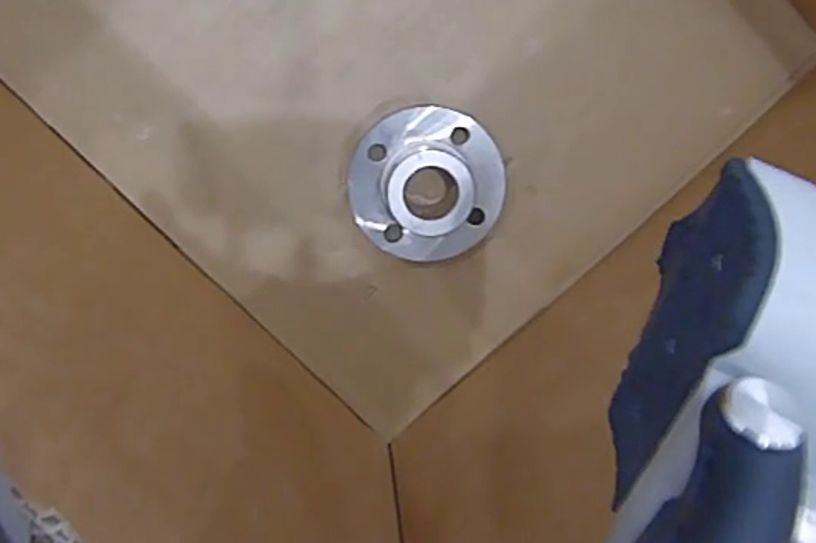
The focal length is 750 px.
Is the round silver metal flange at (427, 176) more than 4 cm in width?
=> yep
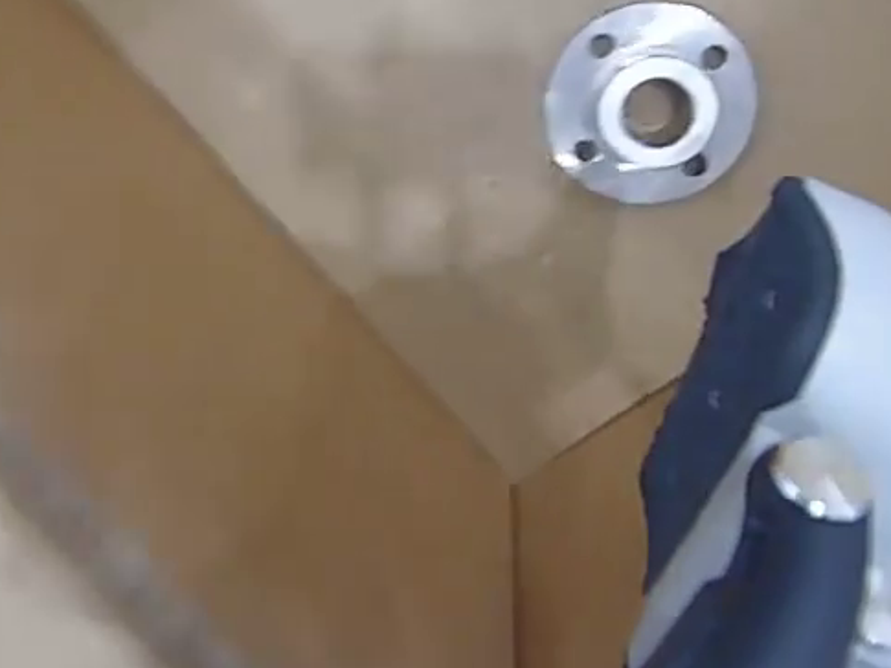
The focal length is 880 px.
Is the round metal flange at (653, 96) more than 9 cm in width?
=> nope
